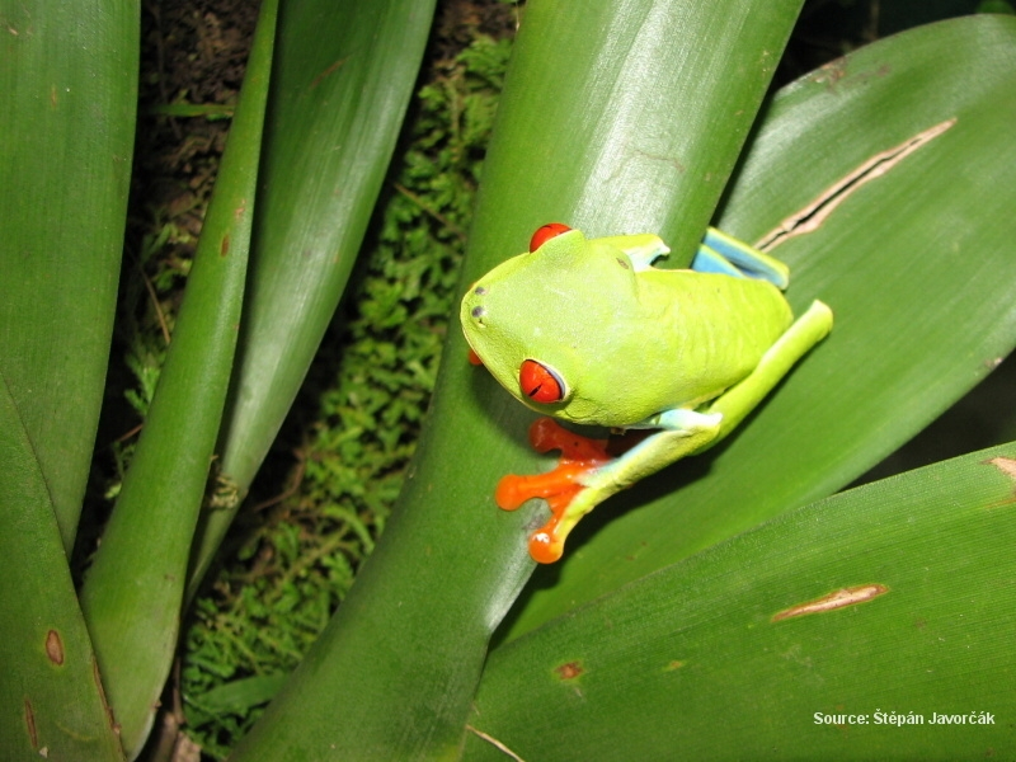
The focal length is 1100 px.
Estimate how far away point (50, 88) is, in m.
0.144
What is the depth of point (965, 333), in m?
0.162
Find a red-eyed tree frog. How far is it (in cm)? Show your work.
Pixel: (629, 354)
Edge pixels: (517, 398), (819, 301)
Span in the image = √((819 − 517)² + (398 − 301)²) = 317 px
Real span ≈ 4.5 cm
Depth = focal length × real span ÷ span in the image = 1100 × 4.5 ÷ 317 = 15.6 cm
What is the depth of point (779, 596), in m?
0.143
